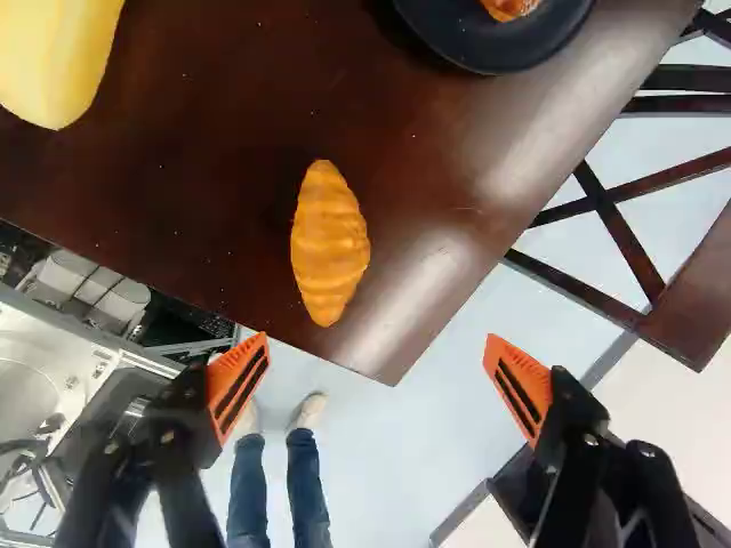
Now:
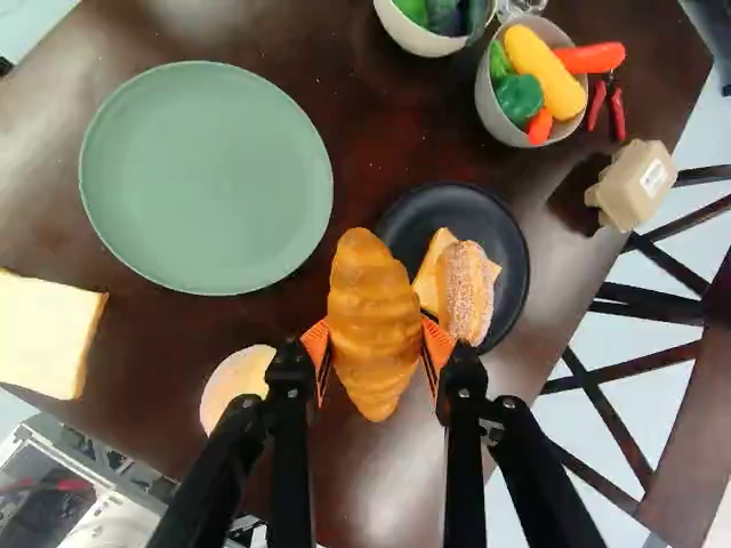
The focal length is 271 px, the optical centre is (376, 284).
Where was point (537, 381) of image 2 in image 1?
[574, 153]
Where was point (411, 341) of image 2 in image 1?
moved
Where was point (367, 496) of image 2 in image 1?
hidden
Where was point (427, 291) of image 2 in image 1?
out of view
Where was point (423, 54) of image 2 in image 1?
out of view
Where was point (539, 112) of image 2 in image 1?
out of view
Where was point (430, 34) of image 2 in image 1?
out of view
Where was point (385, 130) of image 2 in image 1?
out of view
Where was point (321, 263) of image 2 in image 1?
out of view
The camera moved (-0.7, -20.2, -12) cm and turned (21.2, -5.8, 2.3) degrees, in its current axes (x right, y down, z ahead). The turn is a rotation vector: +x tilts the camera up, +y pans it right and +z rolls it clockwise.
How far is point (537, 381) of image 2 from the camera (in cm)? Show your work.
In image 1: (574, 153)
Lens distortion: small
Corrected for the turn = (574, 153) rotated by (-21.2, 5.8, -2.3) degrees = (591, 249)
Parallax in y = 249 - 381 = -132 px
Pixels from centre = 249 - 284 = -35 px
Depth = (focal length × move down - pixels from centre × move ahead) / parallax = (271 × (-20.2) - (-35) × (-12)) / (-132) = (-5474.2 - 420) / (-132) = -5894.2 / (-132) = 44.7 cm
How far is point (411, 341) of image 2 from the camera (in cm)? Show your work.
In image 1: it moved, so can't triangulate
Depth by eye ≈ 16.5 cm
